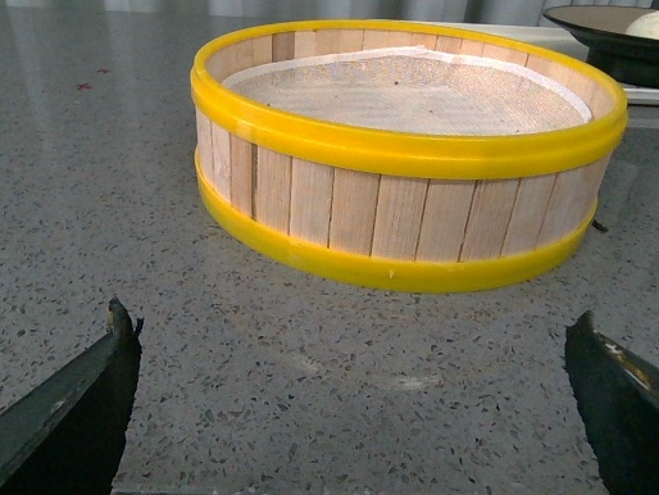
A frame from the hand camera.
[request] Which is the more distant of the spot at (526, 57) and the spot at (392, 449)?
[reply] The spot at (526, 57)
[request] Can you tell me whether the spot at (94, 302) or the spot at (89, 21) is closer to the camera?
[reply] The spot at (94, 302)
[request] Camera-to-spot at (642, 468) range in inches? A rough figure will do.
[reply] 3 inches
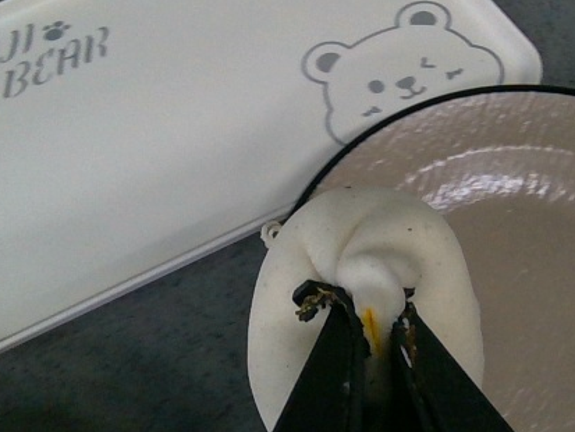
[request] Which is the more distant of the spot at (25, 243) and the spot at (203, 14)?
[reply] The spot at (203, 14)
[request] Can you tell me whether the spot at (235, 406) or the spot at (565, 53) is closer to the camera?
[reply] The spot at (235, 406)
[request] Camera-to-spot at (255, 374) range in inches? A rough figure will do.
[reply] 4 inches
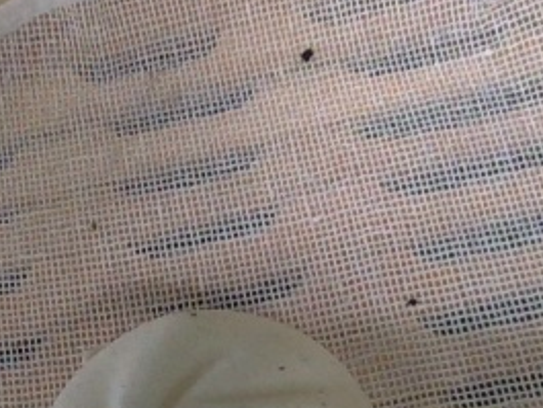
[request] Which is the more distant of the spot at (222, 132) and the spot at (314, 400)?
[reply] The spot at (222, 132)
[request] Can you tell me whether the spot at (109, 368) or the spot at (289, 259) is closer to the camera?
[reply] The spot at (109, 368)
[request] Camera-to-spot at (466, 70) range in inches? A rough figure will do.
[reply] 7 inches
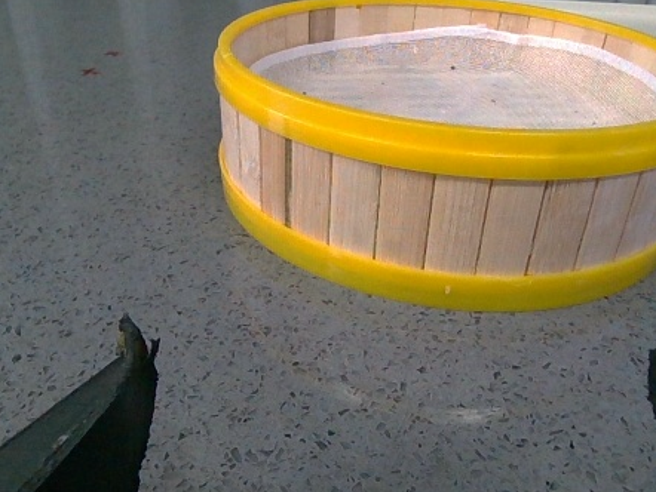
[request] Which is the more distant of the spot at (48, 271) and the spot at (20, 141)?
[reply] The spot at (20, 141)
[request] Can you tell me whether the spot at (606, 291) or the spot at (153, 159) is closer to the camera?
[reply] The spot at (606, 291)
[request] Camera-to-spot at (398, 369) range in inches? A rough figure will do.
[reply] 7 inches
